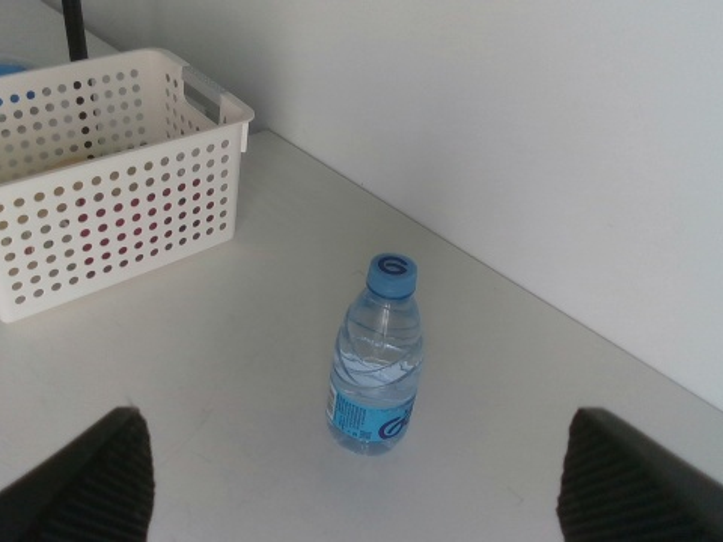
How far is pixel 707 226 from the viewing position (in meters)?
0.555

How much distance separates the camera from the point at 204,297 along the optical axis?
64.5 cm

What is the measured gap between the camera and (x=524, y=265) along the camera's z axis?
2.277 ft

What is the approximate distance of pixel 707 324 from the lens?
1.940 feet

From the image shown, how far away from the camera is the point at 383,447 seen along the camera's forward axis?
0.510m

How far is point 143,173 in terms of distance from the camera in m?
0.567

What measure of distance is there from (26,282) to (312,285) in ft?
0.871

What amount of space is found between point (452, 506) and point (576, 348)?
230mm

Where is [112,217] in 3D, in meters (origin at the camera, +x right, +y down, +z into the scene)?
(-0.213, -0.046, 0.570)

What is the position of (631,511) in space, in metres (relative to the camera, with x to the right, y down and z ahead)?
(0.037, 0.033, 0.097)

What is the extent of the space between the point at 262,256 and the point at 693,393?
0.422 m

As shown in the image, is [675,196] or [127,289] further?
[127,289]

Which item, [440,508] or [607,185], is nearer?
[440,508]

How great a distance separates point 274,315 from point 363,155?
0.245 meters

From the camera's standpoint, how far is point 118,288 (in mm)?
637

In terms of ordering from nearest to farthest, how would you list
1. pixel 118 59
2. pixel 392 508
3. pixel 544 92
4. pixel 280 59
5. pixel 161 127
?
pixel 392 508 < pixel 544 92 < pixel 118 59 < pixel 161 127 < pixel 280 59

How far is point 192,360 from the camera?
575mm

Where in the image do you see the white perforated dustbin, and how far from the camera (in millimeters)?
(85, 190), 531 millimeters
